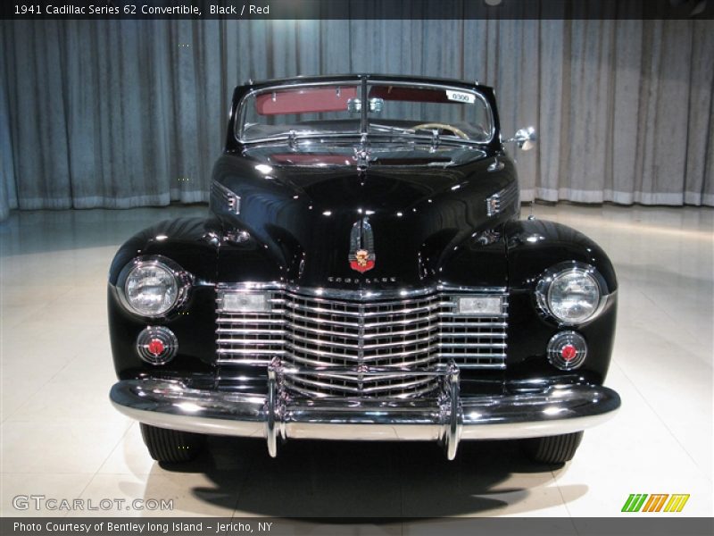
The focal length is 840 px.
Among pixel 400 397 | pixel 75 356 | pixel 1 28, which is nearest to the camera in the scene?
pixel 400 397

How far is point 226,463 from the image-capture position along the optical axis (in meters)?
3.05

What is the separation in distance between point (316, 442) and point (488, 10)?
7.36 metres

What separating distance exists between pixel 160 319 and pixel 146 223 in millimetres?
5830

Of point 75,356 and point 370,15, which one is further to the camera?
point 370,15

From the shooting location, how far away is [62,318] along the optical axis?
4953 mm

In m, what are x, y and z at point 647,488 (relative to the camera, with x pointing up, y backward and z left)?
(-0.76, -2.90, -1.00)

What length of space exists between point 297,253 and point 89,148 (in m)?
7.32

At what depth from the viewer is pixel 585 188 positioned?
9.73 meters

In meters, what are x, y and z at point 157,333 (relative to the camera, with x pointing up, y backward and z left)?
(-0.21, -2.73, 0.65)

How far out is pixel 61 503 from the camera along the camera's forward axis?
278 cm

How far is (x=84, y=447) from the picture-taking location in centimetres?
321

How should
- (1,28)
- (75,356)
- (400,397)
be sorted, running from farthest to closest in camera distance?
(1,28)
(75,356)
(400,397)

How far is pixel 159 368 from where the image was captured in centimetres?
276

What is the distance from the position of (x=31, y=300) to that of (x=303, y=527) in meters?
3.37

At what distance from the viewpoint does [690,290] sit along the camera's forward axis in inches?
223

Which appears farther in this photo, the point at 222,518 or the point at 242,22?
the point at 242,22

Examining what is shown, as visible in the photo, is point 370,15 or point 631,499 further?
point 370,15

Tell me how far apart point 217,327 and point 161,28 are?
730 cm

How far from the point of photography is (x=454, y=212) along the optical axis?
292cm

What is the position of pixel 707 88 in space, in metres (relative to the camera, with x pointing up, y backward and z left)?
(2.03, -9.55, -3.98)

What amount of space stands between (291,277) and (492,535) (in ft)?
3.35

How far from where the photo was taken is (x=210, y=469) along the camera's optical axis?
9.87 ft
